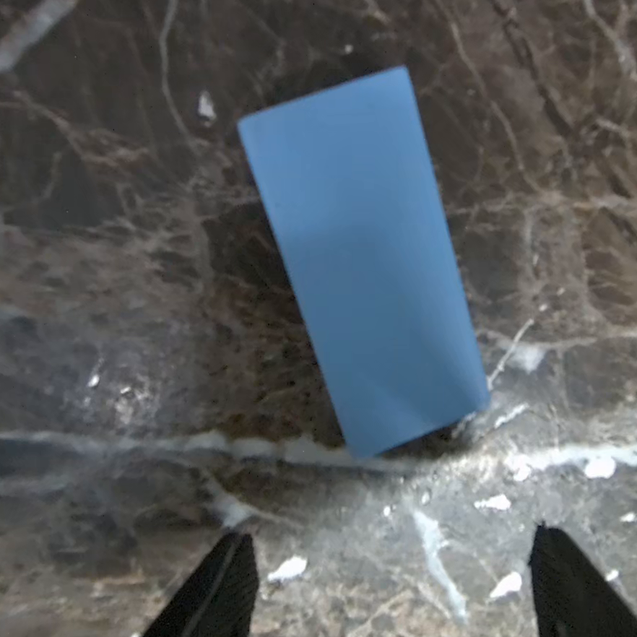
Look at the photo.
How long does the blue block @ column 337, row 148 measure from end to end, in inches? My estimate is 2.4 in.
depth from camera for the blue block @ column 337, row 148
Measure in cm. Roughly 8.0 cm.
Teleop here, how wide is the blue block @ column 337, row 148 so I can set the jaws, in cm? Around 2.8 cm across.
